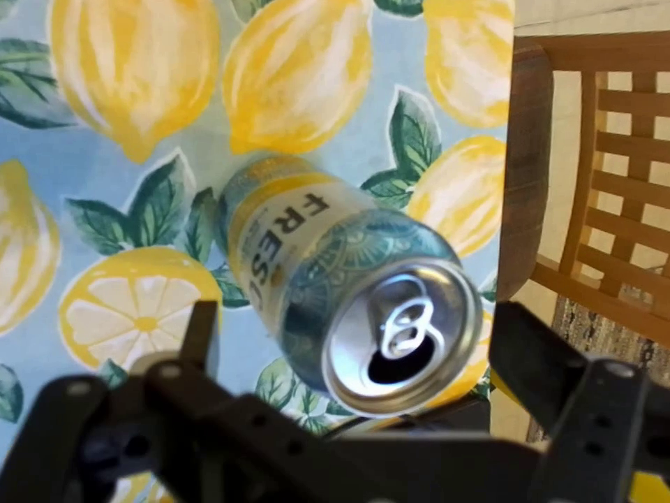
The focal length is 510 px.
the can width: 2.3 inches.
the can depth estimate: 5.7 inches.
